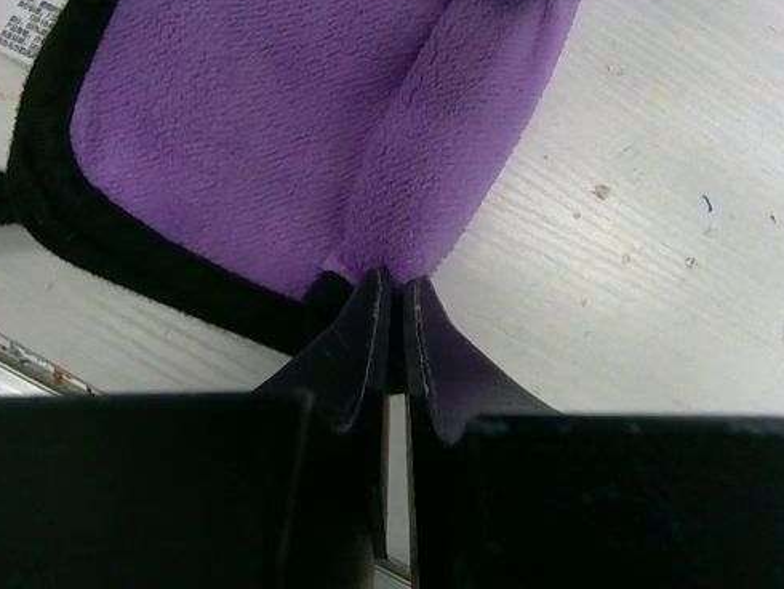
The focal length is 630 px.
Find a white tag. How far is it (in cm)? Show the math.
Position in the image: (36, 12)
Edges: (10, 14), (47, 34)
Span in pixels = sqrt((47 - 10)^2 + (34 - 14)^2) = 42 px
True span ≈ 1.2 cm
Distance = focal length * true span / span in pixels = 630 * 1.2 / 42 = 18.0 cm
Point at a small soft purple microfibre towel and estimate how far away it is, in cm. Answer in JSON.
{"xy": [317, 77], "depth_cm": 16.3}
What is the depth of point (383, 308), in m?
0.121
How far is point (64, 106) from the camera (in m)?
0.164
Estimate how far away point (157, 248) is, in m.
0.161
